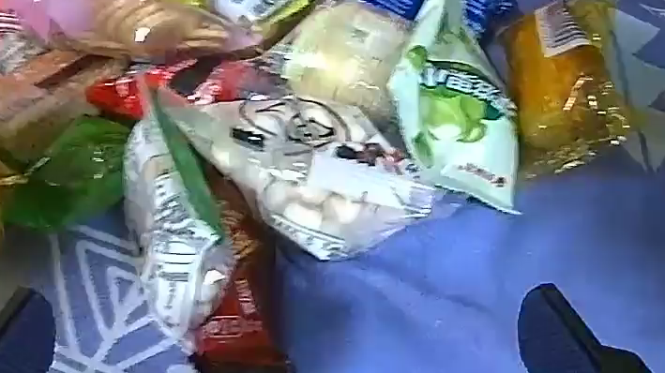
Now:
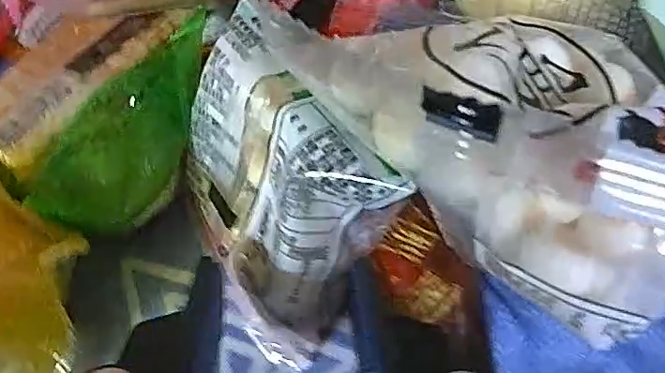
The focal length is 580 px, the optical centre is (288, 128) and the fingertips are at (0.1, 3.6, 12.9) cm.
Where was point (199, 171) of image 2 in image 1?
[128, 184]
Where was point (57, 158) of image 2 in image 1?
[28, 135]
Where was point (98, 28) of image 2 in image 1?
[64, 61]
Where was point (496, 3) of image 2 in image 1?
[314, 85]
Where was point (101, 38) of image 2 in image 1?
[65, 68]
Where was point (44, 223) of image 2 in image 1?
[6, 168]
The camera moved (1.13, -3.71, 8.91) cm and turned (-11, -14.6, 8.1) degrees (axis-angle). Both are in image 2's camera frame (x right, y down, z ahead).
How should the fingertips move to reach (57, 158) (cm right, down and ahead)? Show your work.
Match in image 1: (28, 135)
Lens distortion: too large to triangulate
Depth by eye ≈ 13.7 cm
Right of the camera ≈ -5.8 cm
Down from the camera ≈ 0.8 cm
From the fingertips = (right, down, depth) - fingertips = (-5.8, 0.8, 13.7) - (0.1, 3.6, 12.9) = (-5.9, -2.8, 0.8) cm
Would closing now pinch that exact spot? no
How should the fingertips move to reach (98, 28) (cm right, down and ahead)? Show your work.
Match in image 1: (64, 61)
Lens distortion: too large to triangulate
Depth by eye ≈ 14.9 cm
Right of the camera ≈ -5.1 cm
Down from the camera ≈ -2.7 cm
From the fingertips = (right, down, depth) - fingertips = (-5.1, -2.7, 14.9) - (0.1, 3.6, 12.9) = (-5.2, -6.3, 2.0) cm
Would closing now pinch that exact spot? no
